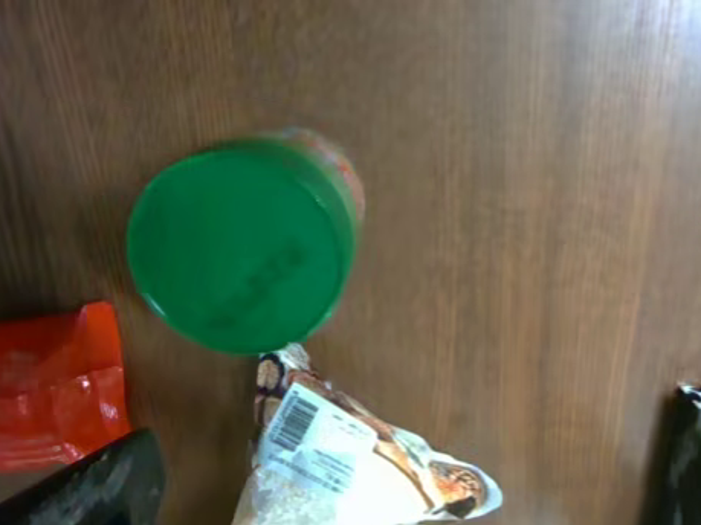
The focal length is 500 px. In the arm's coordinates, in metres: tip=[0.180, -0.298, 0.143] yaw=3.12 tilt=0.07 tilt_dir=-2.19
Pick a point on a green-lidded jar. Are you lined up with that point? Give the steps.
Green-lidded jar: at (240, 243)
Where the gripper would land: (413, 231)
Offset right in the image ≈ -0.052 m
Offset up in the image ≈ 0.022 m (measured parallel to the ground, though from here the point appears below the landing spot)
Image right, in the arm's axes = (cos(yaw), sin(yaw)) = (cos(3.12), sin(3.12)) = (-1.000, 0.022)
Image up, in the arm's axes = (-sin(yaw), cos(yaw)) = (-0.022, -1.000)
Move = offset right * image right + offset up * image up = -0.052 * (-1.000, 0.022) + 0.022 * (-0.022, -1.000) = (0.052, -0.023) m
Target = tip + move = (0.180, -0.298) + (0.052, -0.023) = (0.232, -0.321) m
Distance to move = sqrt(0.052^2 + (-0.023)^2) = 0.057 m
Lined up (within 0.02 m)? 0.057 >= 0.02, so no
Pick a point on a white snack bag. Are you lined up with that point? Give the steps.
White snack bag: at (347, 473)
Where the gripper would land: (413, 231)
Offset right in the image ≈ -0.032 m
Offset up in the image ≈ -0.105 m
Image right, in the arm's axes = (cos(yaw), sin(yaw)) = (cos(3.12), sin(3.12)) = (-1.000, 0.022)
Image up, in the arm's axes = (-sin(yaw), cos(yaw)) = (-0.022, -1.000)
Move = offset right * image right + offset up * image up = -0.032 * (-1.000, 0.022) + (-0.105) * (-0.022, -1.000) = (0.034, 0.104) m
Target = tip + move = (0.180, -0.298) + (0.034, 0.104) = (0.214, -0.194) m
Distance to move = sqrt(0.034^2 + 0.104^2) = 0.109 m
Lined up (within 0.02 m)? 0.109 >= 0.02, so no
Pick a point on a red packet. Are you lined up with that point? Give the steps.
Red packet: at (32, 388)
Where the gripper would land: (413, 231)
Offset right in the image ≈ -0.175 m
Offset up in the image ≈ -0.064 m
Image right, in the arm's axes = (cos(yaw), sin(yaw)) = (cos(3.12), sin(3.12)) = (-1.000, 0.022)
Image up, in the arm's axes = (-sin(yaw), cos(yaw)) = (-0.022, -1.000)
Move = offset right * image right + offset up * image up = -0.175 * (-1.000, 0.022) + (-0.064) * (-0.022, -1.000) = (0.176, 0.060) m
Target = tip + move = (0.180, -0.298) + (0.176, 0.060) = (0.356, -0.238) m
Distance to move = sqrt(0.176^2 + 0.060^2) = 0.186 m
Lined up (within 0.02 m)? 0.186 >= 0.02, so no
